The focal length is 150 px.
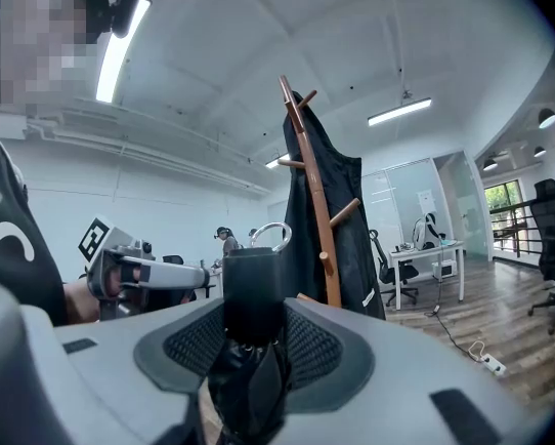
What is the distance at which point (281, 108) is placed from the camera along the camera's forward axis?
9.024 ft

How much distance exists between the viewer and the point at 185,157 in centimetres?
258.7

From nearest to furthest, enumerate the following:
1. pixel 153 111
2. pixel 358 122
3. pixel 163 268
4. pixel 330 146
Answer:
pixel 163 268, pixel 330 146, pixel 153 111, pixel 358 122

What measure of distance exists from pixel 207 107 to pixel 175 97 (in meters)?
0.604

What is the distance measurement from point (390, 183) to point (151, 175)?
5.044 metres

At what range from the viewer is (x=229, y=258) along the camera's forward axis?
0.090 meters

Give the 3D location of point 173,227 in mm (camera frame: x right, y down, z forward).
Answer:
(-1869, 76, 2429)

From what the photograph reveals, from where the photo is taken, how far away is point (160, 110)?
1986mm

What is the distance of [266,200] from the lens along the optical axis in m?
4.704

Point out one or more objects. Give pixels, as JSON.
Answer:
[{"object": "small metal ring", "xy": [271, 225]}]

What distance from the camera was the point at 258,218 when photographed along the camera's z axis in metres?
4.464

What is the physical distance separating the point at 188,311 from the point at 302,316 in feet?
0.196

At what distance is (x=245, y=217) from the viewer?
4028 millimetres

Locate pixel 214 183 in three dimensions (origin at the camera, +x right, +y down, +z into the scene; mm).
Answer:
(-1464, -939, 3392)

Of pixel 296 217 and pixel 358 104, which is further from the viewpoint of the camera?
pixel 358 104

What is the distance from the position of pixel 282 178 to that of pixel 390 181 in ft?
9.339

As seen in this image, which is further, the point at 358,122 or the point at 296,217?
the point at 358,122

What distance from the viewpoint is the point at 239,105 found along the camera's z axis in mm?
2479
